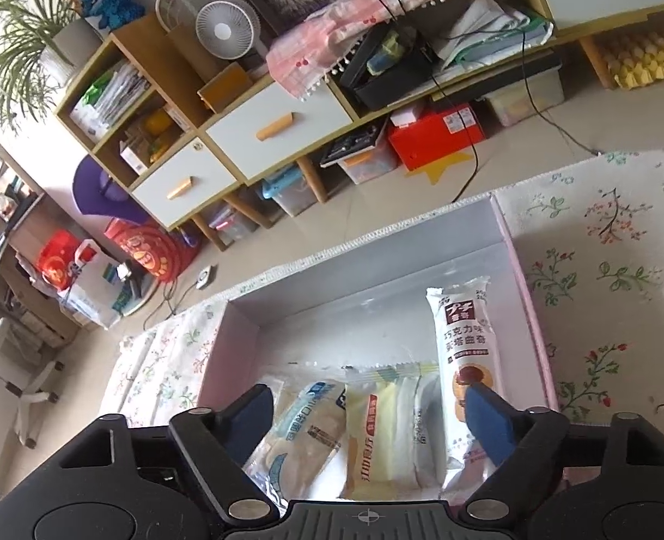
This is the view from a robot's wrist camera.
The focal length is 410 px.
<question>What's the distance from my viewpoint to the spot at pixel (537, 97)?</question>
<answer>roughly 85.0 cm</answer>
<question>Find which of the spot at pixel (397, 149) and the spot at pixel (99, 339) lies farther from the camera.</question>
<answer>the spot at pixel (99, 339)</answer>
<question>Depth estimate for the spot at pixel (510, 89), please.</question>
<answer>roughly 84.4 cm</answer>
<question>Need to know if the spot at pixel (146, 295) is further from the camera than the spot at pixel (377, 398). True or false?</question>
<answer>true</answer>
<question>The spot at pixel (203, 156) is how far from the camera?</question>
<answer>roughly 109.8 cm</answer>
